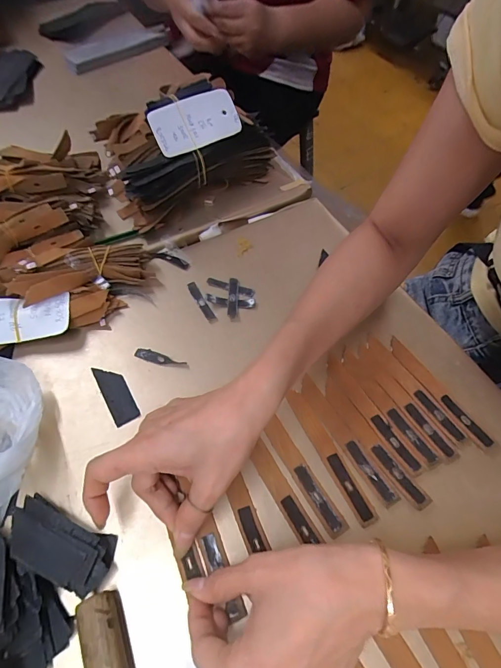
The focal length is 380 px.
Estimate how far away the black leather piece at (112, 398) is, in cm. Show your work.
Opposite edges: (93, 367), (120, 427)
Physical size ≈ 6.0 cm
Size in pixels = sqrt((120 - 93)^2 + (427 - 367)^2) = 66 px
Distance from the camera = focal length * physical size / size in pixels = 380 * 6.0 / 66 = 34.5 cm
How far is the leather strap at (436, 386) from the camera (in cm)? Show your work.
Opposite edges: (390, 342), (490, 446)
Physical size ≈ 13.3 cm
Size in pixels = sqrt((490 - 390)^2 + (446 - 342)^2) = 144 px
Distance from the camera = focal length * physical size / size in pixels = 380 * 13.3 / 144 = 35.1 cm
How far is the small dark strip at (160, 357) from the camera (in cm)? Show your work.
Opposite edges: (137, 348), (186, 366)
Physical size ≈ 5.1 cm
Size in pixels = sqrt((186 - 137)^2 + (366 - 348)^2) = 52 px
Distance from the camera = focal length * physical size / size in pixels = 380 * 5.1 / 52 = 37.3 cm
